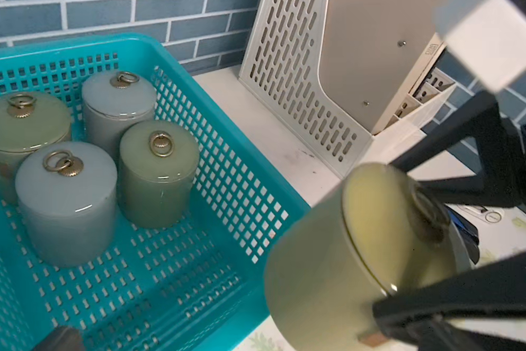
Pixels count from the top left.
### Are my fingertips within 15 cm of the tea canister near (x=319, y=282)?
yes

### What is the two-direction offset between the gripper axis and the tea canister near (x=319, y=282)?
3.3 cm right, 5.1 cm down

